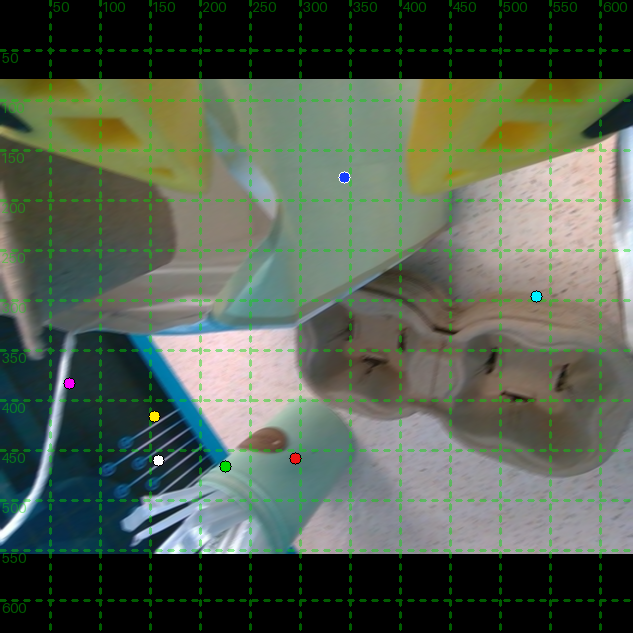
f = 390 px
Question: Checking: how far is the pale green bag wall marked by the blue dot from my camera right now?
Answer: 156 mm, roughly.

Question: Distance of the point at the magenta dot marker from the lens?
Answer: I'd estimate 564 mm.

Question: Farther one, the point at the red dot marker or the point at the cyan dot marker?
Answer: The point at the red dot marker, it's more distant.

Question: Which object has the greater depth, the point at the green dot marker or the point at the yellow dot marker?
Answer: The farther one is the point at the yellow dot marker.

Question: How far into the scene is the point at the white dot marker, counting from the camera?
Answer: 592 mm.

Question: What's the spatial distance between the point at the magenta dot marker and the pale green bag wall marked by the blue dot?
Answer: My estimate is 577 mm.

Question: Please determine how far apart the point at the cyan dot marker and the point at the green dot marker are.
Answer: approx 302 mm

